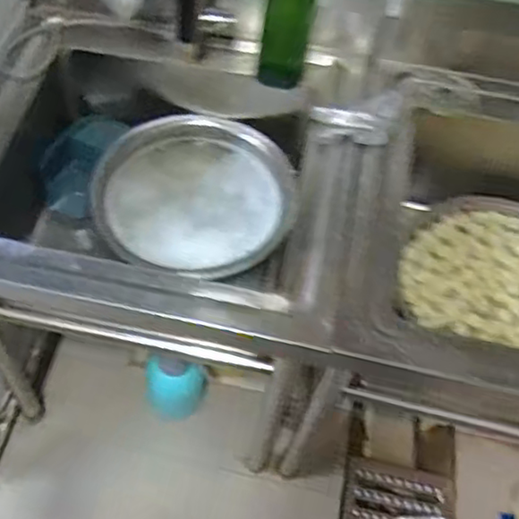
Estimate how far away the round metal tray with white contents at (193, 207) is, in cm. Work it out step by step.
Edge pixels: (90, 197), (297, 197)
True span ≈ 35.8 cm
Apparent span = 297 − 90 = 207 px
Focal length ≈ 650 px
Depth = focal length × true span ÷ apparent span = 650 × 35.8 ÷ 207 = 112.4 cm
